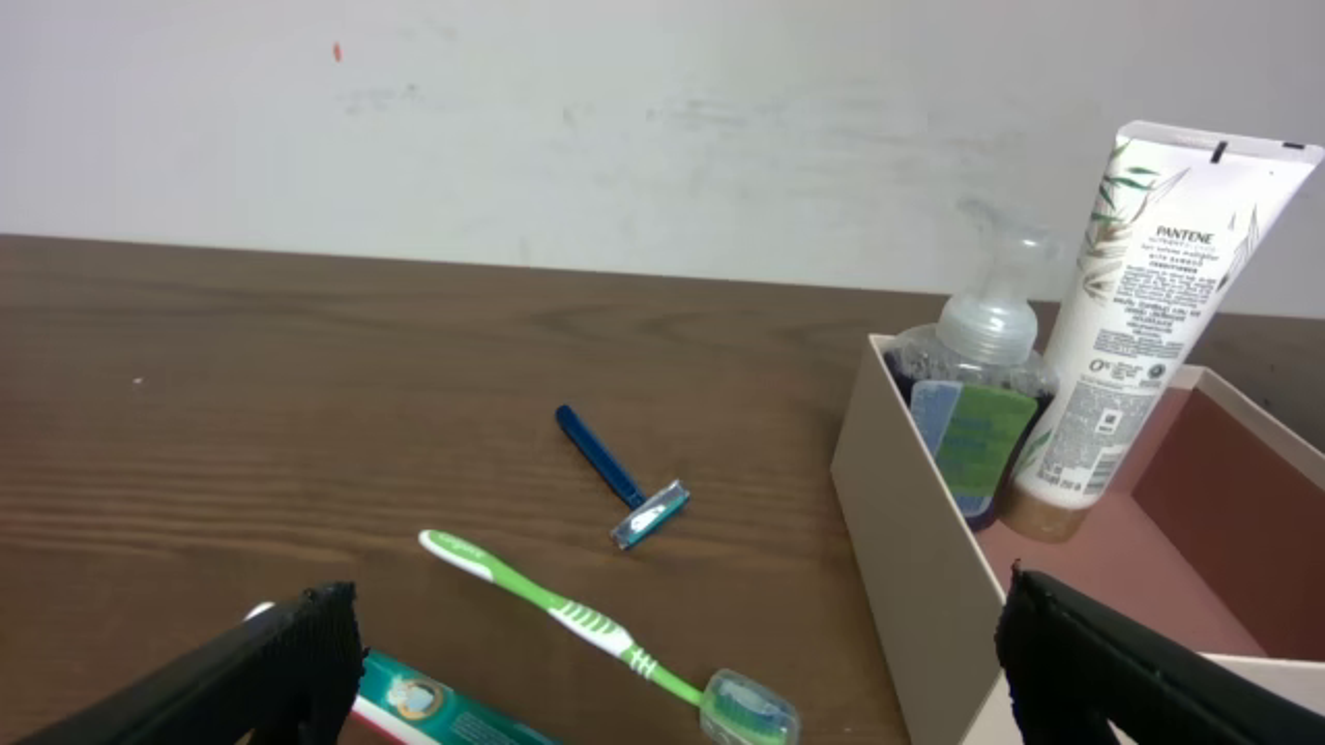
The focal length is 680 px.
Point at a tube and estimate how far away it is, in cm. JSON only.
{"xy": [1197, 187], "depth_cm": 27.7}
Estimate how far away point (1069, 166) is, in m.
0.592
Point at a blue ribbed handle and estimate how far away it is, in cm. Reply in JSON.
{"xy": [609, 468], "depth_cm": 36.6}
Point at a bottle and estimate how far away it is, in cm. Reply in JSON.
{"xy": [978, 383], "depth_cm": 30.6}
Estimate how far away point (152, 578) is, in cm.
28.6
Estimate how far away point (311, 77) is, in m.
0.513
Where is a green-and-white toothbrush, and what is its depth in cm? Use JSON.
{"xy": [748, 714], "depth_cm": 24.0}
